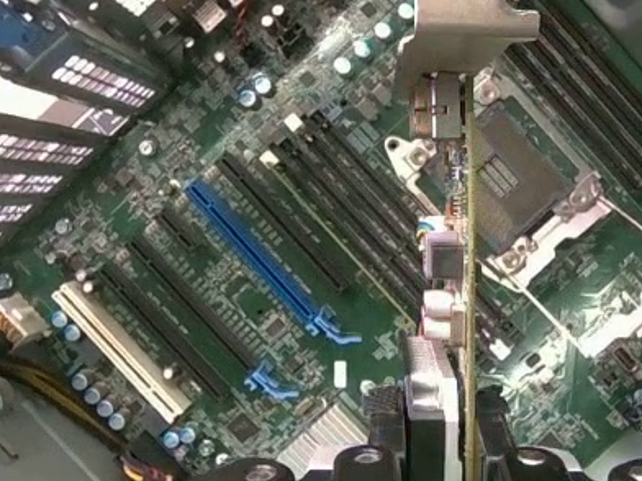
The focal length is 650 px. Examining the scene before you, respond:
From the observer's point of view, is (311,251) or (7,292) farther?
(7,292)

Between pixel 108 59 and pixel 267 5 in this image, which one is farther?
pixel 267 5

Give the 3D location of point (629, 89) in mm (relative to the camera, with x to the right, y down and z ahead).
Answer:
(154, -76, 304)

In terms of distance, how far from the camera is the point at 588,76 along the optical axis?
1.006 feet

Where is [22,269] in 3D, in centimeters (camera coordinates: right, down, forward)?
(-15.0, 1.4, 34.7)

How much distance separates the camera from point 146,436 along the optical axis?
34.1cm

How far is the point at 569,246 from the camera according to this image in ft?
1.02

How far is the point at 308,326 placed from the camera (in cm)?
31.8

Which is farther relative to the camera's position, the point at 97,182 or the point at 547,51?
the point at 97,182

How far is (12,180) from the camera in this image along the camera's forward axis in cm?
29.2

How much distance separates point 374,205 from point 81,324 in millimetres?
154

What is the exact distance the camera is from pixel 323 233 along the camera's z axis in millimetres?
328

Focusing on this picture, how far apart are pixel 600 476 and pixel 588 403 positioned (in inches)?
1.57

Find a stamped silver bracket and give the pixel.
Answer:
[464,7]

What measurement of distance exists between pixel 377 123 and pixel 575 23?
11.1cm

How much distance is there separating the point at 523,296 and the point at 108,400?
0.707 ft

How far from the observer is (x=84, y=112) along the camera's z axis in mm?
285

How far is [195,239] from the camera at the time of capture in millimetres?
330
